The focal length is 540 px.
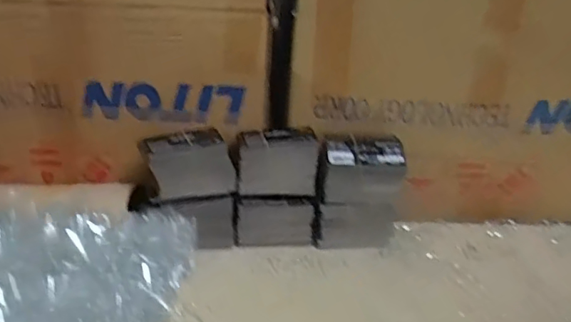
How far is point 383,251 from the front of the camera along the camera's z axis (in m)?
0.75

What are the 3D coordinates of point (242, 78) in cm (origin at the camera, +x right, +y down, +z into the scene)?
(-5.9, -11.2, 72.8)

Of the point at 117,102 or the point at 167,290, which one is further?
the point at 117,102

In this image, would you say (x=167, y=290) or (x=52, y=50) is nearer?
(x=167, y=290)

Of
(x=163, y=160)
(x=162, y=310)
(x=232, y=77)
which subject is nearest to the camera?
(x=162, y=310)

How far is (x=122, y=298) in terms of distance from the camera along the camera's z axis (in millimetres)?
551

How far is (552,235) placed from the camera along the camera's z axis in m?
0.81

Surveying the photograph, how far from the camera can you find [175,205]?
69.1 centimetres

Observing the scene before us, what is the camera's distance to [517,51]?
2.713ft

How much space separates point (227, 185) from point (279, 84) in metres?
0.17

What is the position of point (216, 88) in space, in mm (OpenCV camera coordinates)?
(-95, -99, 739)

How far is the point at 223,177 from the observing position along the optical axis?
0.69 metres

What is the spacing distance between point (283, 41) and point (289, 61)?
2.9 cm

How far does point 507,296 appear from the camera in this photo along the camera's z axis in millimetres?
679

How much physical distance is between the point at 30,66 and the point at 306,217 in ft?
1.38

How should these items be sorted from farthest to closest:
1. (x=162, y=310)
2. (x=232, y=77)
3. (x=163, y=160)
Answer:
(x=232, y=77) → (x=163, y=160) → (x=162, y=310)

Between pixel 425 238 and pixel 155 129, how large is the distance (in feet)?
1.39

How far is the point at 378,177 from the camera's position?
0.70 meters

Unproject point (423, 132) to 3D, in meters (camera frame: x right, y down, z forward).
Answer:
(0.199, -0.041, 0.786)

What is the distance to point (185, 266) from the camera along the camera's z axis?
0.65m

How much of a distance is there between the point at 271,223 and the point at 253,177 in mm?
74

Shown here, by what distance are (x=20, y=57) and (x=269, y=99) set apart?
1.104ft

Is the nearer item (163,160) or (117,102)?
(163,160)
